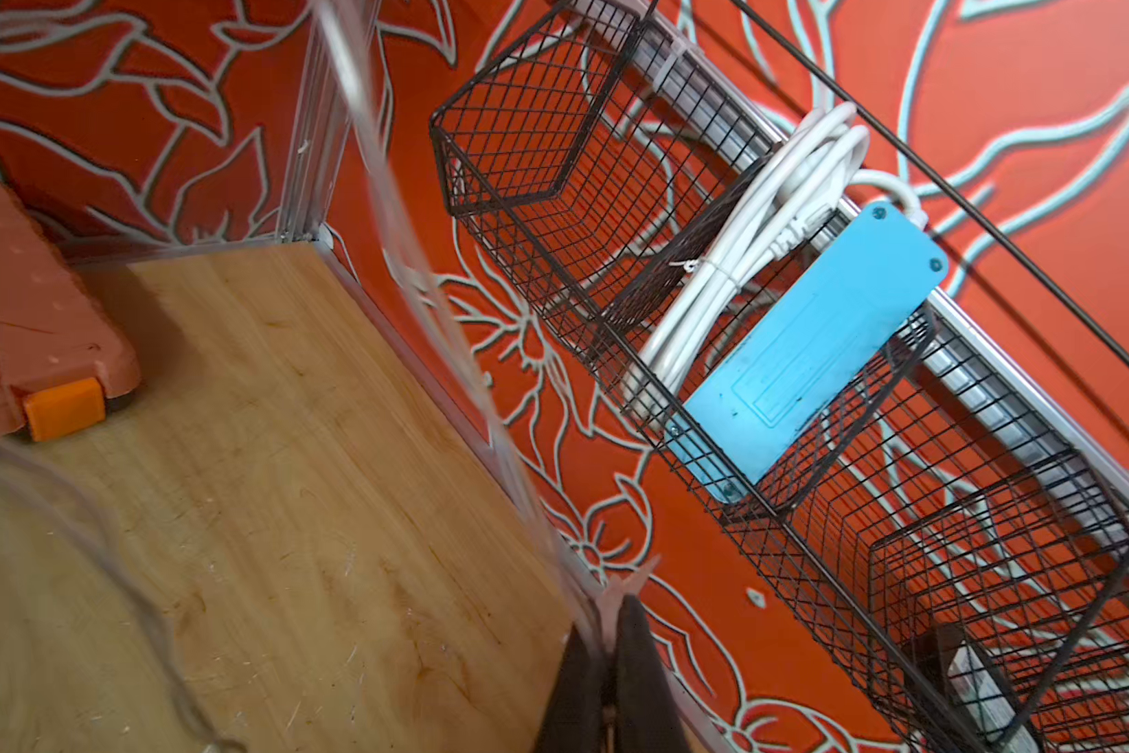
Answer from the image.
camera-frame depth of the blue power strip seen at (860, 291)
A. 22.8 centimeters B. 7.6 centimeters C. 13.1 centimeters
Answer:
A
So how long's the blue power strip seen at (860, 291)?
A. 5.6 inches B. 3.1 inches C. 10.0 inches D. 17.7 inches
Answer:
A
